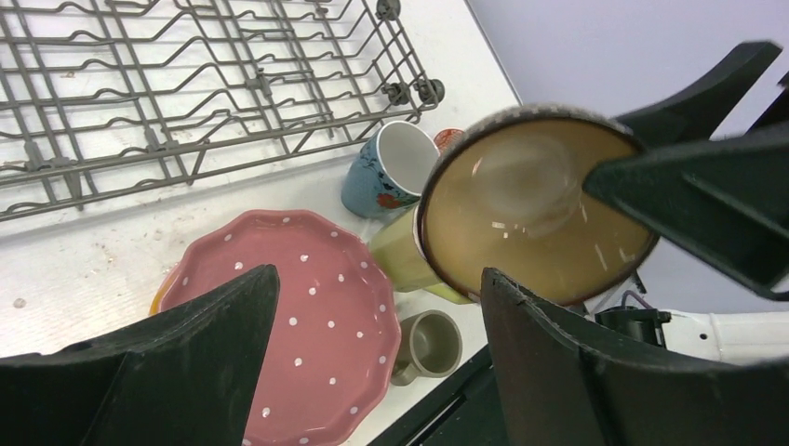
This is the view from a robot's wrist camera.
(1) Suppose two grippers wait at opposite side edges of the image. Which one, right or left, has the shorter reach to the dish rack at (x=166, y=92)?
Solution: Left.
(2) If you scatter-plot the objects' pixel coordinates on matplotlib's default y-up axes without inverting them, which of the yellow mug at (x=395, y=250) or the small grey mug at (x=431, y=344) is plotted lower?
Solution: The yellow mug.
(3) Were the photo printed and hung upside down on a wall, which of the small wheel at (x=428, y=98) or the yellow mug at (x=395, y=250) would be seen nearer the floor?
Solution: The small wheel.
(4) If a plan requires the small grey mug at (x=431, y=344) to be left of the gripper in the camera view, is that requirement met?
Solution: No.
